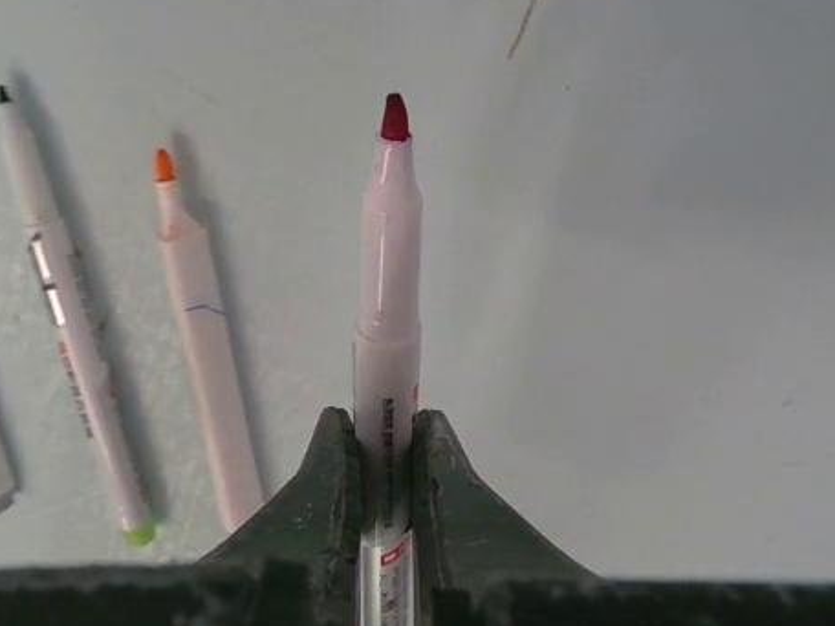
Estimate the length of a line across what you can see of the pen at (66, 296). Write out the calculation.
Actual size ≈ 13.1 cm
Endpoints: (3, 87), (141, 544)
Apparent size = √((141 − 3)² + (544 − 87)²) = 477 px
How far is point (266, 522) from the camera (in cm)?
9.1
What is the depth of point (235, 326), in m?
0.206
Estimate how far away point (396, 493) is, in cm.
9.9
